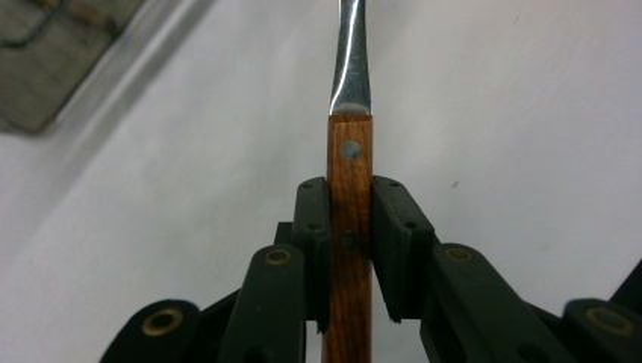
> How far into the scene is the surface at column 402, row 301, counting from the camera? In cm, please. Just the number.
7.2
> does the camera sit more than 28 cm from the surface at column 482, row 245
nope
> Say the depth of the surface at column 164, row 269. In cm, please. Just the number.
14.0
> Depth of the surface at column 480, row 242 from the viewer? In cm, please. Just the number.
14.1
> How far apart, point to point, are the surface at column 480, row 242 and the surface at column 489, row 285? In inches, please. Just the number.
3.5
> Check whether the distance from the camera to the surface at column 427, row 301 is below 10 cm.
yep
